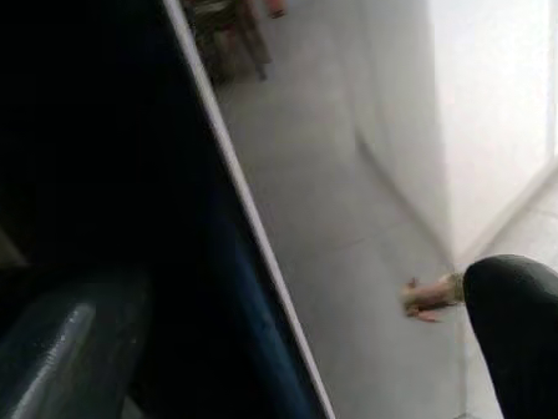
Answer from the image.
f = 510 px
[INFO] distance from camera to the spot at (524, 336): 7.8 centimetres.
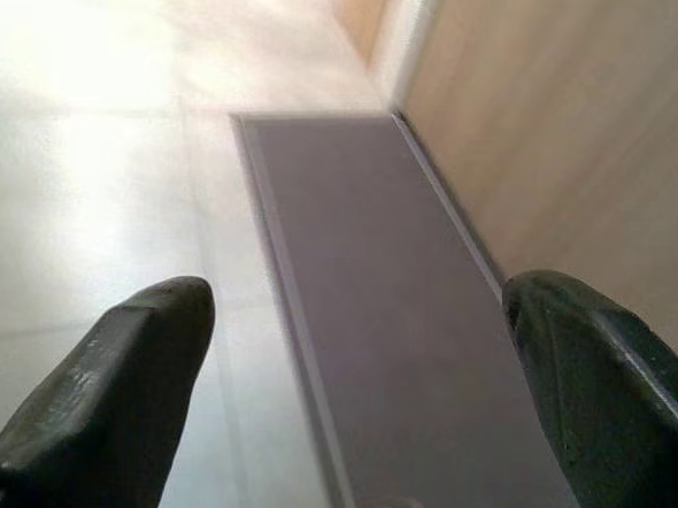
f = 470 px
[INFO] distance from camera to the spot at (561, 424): 8.1 centimetres.
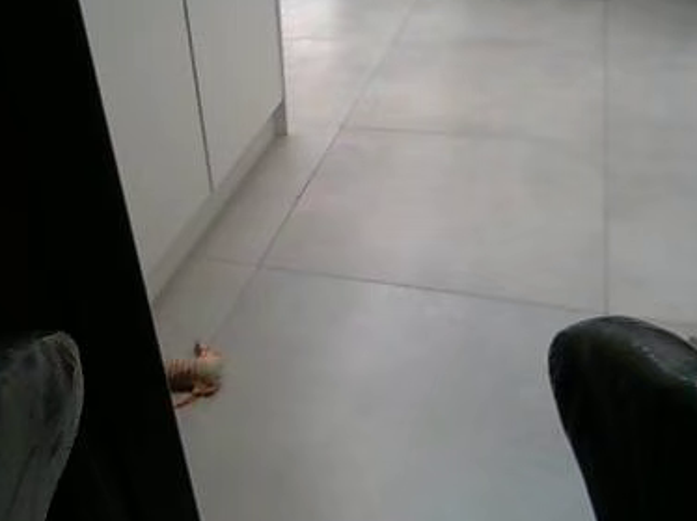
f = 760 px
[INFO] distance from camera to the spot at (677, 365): 8.3 centimetres.
